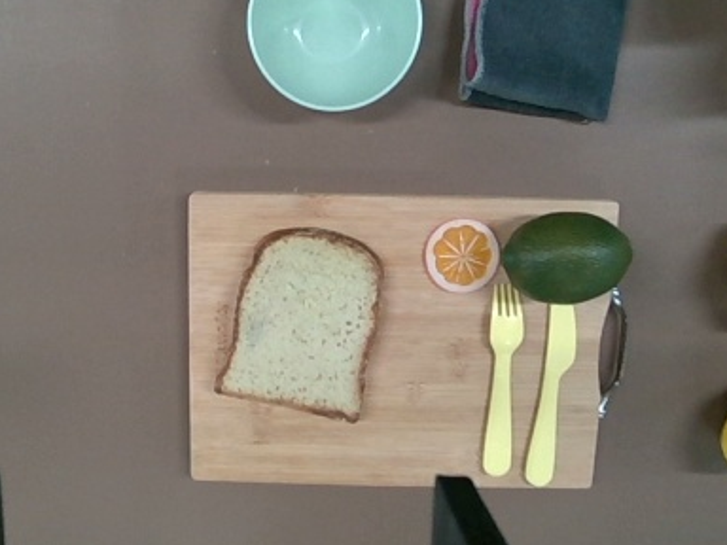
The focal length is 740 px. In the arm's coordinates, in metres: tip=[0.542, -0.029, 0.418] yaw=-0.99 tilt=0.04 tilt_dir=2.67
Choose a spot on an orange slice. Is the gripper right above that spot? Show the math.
Orange slice: pixel (461, 250)
Spot straight below the gripper: (274, 229)
Gap right in the picture ~ 0.144 m
Gap up in the picture ~ -0.018 m
Picture right, in the arm's axes = (cos(yaw), sin(yaw)) = (cos(-0.99), sin(-0.99)) = (0.549, -0.836)
Picture up, in the arm's axes = (-sin(yaw), cos(yaw)) = (0.836, 0.549)
Move = gap right * picture right + gap up * picture up = 0.144 * (0.549, -0.836) + (-0.018) * (0.836, 0.549) = (0.064, -0.130) m
Target = tip + move = (0.542, -0.029) + (0.064, -0.130) = (0.606, -0.159) m
Distance to move = sqrt(0.064**2 + (-0.130)**2) = 0.145 m
Lined up (within 0.02 m)? 0.145 >= 0.02, so no
